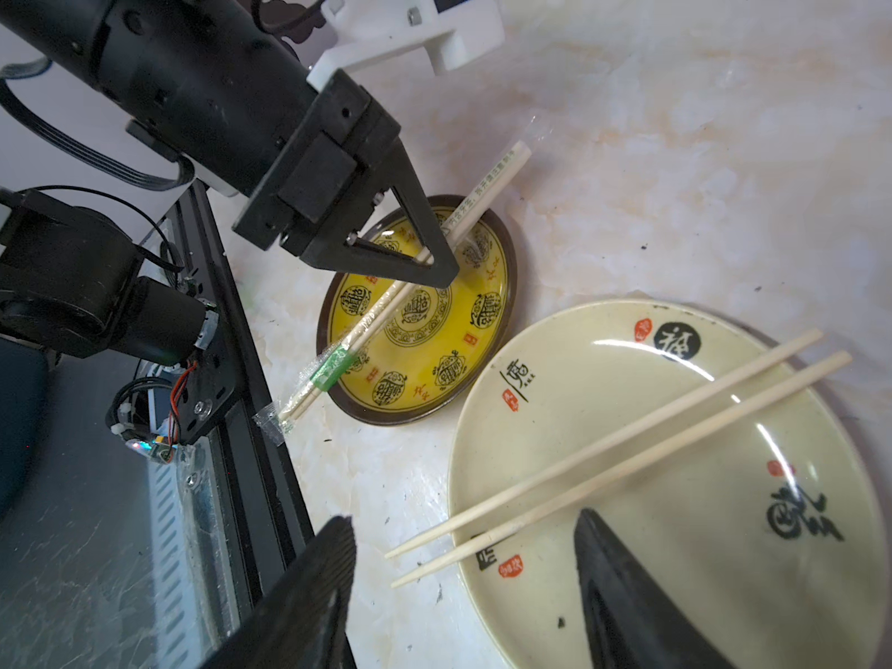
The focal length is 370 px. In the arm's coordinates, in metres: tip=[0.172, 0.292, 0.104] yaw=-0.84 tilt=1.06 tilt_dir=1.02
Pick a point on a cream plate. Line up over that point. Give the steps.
Cream plate: pixel (771, 567)
Spot straight below the gripper: (554, 545)
Error right in the image ≈ 0.075 m
Error up in the image ≈ -0.007 m
Image right, in the arm's axes = (cos(yaw), sin(yaw)) = (cos(-0.84), sin(-0.84)) = (0.667, -0.745)
Image up, in the arm's axes = (-sin(yaw), cos(yaw)) = (0.745, 0.667)
Move = error right × image right + error up × image up = 0.075 × (0.667, -0.745) + (-0.007) × (0.745, 0.667) = (0.045, -0.061) m
Goal = tip + move = (0.172, 0.292) + (0.045, -0.061) = (0.217, 0.231) m
Length of the move = √(0.045² + (-0.061)²) = 0.076 m
Lined up to begin with (within 0.02 m)? 0.076 ≥ 0.02, so no
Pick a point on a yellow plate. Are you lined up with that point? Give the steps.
Yellow plate: pixel (421, 360)
Spot straight below the gripper: (554, 545)
Error right in the image ≈ -0.072 m
Error up in the image ≈ 0.094 m
Image right, in the arm's axes = (cos(yaw), sin(yaw)) = (cos(-0.84), sin(-0.84)) = (0.667, -0.745)
Image up, in the arm's axes = (-sin(yaw), cos(yaw)) = (0.745, 0.667)
Move = error right × image right + error up × image up = -0.072 × (0.667, -0.745) + 0.094 × (0.745, 0.667) = (0.022, 0.116) m
Goal = tip + move = (0.172, 0.292) + (0.022, 0.116) = (0.194, 0.408) m
Length of the move = √(0.022² + 0.116²) = 0.118 m
Lined up (within 0.02 m)? 0.118 ≥ 0.02, so no
